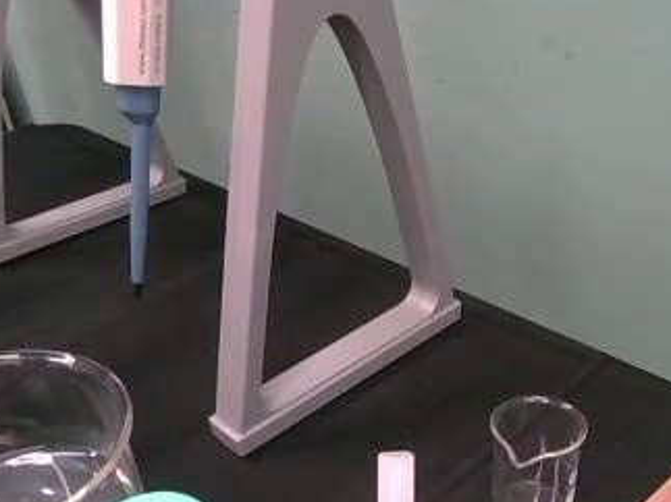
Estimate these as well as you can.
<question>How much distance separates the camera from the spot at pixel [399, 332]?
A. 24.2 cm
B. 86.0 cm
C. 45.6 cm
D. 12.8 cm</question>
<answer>C</answer>
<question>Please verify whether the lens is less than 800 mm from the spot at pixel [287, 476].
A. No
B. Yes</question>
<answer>B</answer>
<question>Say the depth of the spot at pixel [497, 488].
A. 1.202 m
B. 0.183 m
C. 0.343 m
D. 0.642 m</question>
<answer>C</answer>
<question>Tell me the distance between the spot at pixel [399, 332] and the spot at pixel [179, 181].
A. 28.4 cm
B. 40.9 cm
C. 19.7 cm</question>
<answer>A</answer>
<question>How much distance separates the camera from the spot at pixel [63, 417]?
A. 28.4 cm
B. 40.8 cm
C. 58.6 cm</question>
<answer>A</answer>
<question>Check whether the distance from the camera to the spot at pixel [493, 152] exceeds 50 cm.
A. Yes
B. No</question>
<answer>A</answer>
